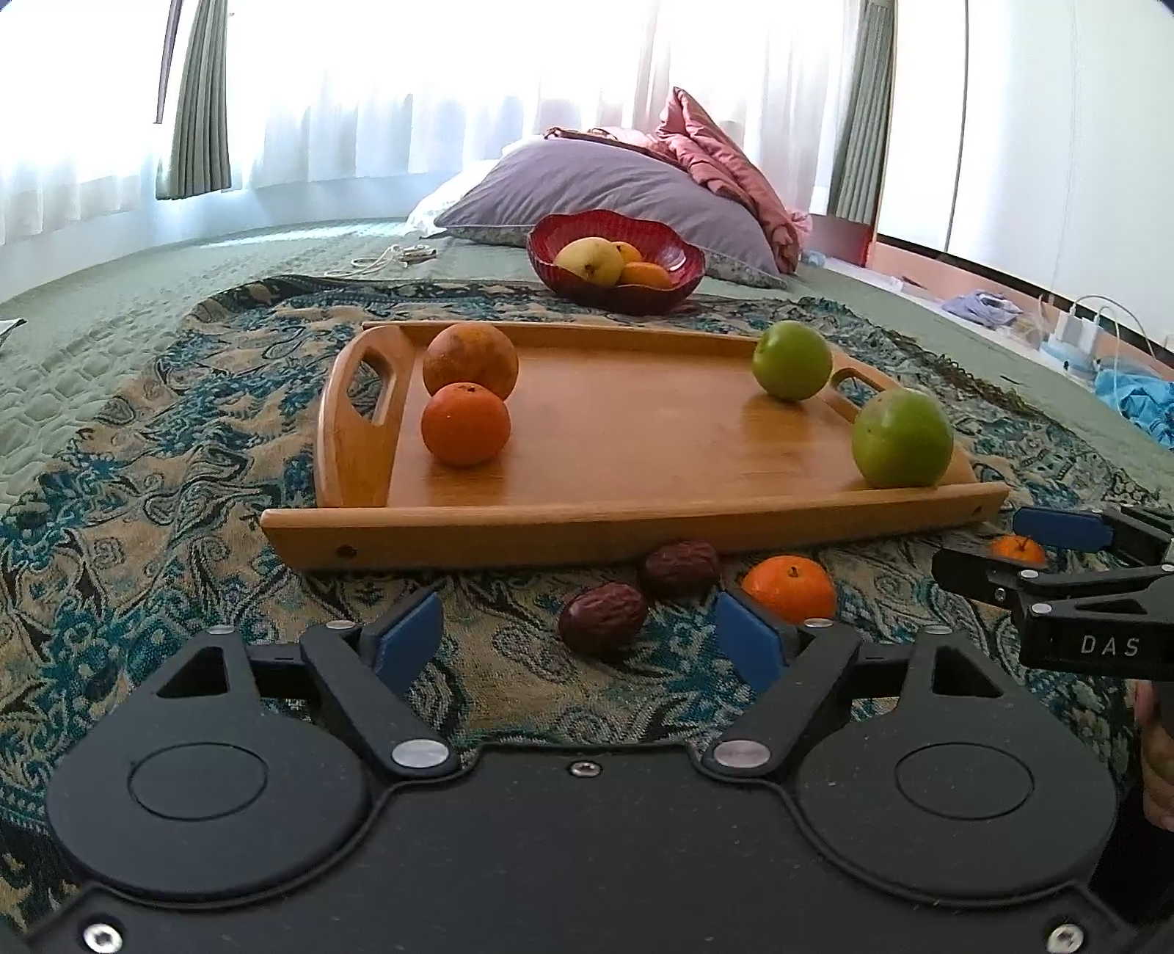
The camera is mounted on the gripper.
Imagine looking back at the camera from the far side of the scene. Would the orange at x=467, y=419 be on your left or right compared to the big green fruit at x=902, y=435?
right
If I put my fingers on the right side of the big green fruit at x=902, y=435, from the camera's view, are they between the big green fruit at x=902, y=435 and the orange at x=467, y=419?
no
